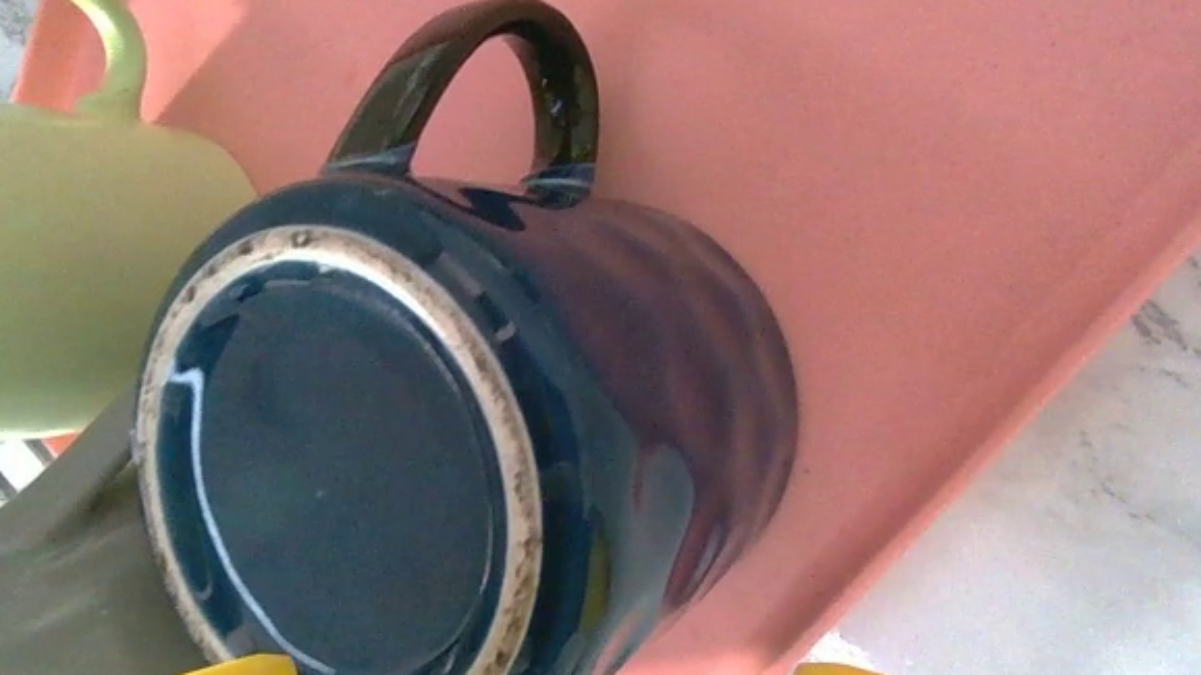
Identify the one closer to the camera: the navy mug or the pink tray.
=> It looks like the navy mug is nearer.
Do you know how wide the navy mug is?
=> About 10.4 centimetres, judging by the image.
